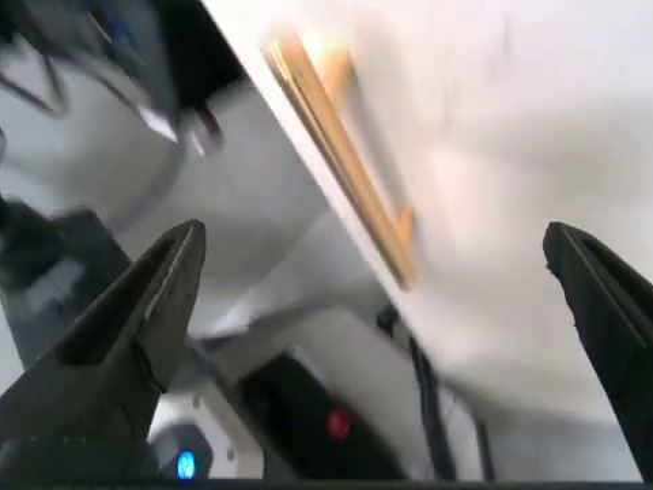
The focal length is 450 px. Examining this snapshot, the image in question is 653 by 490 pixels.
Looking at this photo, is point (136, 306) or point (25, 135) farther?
point (25, 135)

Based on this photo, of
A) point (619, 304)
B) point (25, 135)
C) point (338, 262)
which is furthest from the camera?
point (338, 262)

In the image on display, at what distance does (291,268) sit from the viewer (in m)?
0.943

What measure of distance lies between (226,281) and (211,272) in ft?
0.142

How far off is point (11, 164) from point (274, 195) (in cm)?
42.7

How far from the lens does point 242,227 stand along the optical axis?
894 mm

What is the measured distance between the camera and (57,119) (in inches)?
24.14

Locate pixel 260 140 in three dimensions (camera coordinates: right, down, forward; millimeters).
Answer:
(-119, -190, 813)

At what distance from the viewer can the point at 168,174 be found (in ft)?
2.451

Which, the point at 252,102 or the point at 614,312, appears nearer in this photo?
the point at 614,312

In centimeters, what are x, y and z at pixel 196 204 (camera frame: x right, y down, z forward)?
(-23.2, -7.2, 80.6)

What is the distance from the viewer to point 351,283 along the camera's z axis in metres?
0.864

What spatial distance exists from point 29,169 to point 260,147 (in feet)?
1.168

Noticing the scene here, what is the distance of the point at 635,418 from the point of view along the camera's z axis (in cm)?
8.3

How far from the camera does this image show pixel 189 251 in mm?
111

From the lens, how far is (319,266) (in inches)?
36.18

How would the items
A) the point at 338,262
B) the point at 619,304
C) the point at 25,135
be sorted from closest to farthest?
1. the point at 619,304
2. the point at 25,135
3. the point at 338,262

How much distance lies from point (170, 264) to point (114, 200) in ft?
2.266

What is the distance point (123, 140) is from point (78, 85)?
0.318 ft

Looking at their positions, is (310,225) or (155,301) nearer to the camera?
(155,301)

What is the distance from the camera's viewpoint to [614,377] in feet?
0.292

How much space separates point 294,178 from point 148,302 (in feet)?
2.718

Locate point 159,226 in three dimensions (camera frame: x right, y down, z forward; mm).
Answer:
(-291, -32, 789)
